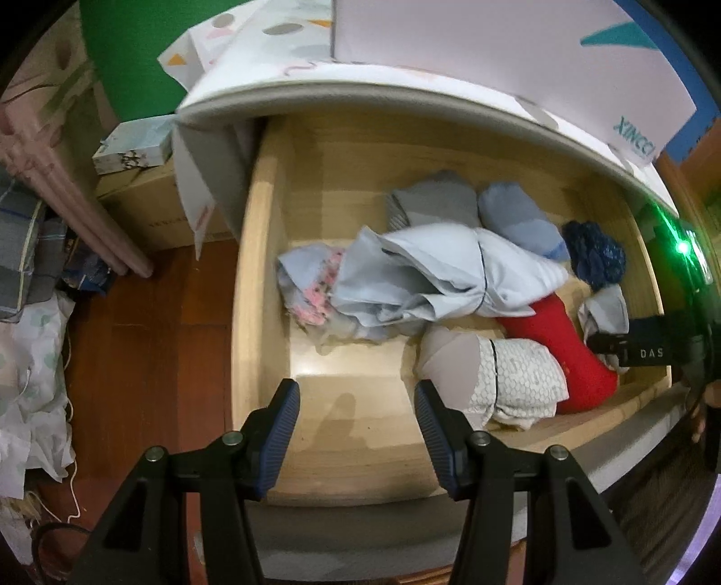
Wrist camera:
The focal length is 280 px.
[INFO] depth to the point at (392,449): 6.9in
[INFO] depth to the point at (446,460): 2.8in
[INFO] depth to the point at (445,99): 4.0in
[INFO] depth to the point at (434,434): 3.4in
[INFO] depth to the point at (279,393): 4.0in
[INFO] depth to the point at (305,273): 6.3in
